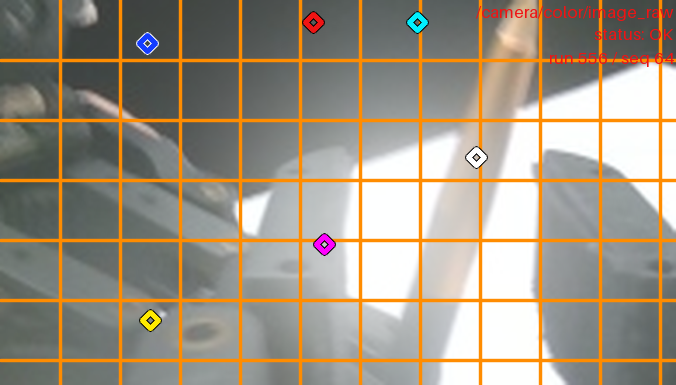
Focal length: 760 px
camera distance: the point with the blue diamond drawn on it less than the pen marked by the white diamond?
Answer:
no
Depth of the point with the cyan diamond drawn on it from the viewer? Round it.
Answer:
about 1.14 m
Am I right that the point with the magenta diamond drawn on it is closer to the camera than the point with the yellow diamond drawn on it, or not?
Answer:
yes
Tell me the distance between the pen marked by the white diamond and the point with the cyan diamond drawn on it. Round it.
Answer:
about 1.09 m
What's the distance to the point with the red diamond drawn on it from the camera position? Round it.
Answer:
about 1.08 m
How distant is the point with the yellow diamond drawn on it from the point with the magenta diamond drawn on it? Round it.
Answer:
about 0.05 m
